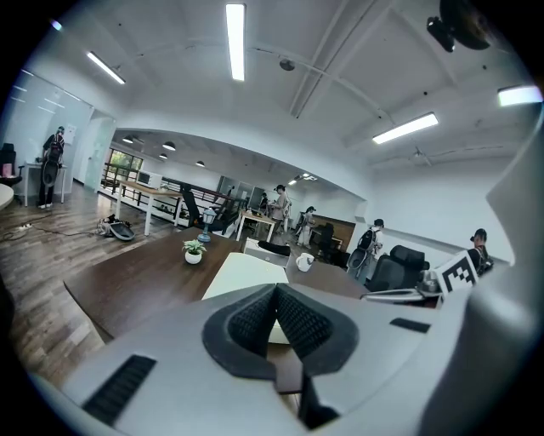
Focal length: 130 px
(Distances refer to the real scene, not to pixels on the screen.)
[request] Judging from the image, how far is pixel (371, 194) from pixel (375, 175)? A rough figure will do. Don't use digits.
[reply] sixty-three centimetres
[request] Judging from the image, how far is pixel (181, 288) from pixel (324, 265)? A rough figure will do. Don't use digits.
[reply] ninety-one centimetres
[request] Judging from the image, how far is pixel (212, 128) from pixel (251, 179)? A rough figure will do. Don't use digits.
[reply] two hundred thirty-nine centimetres
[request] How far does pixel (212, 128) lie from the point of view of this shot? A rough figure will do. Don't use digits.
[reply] two hundred forty-two centimetres
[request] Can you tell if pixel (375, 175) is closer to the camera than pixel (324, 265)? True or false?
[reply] false
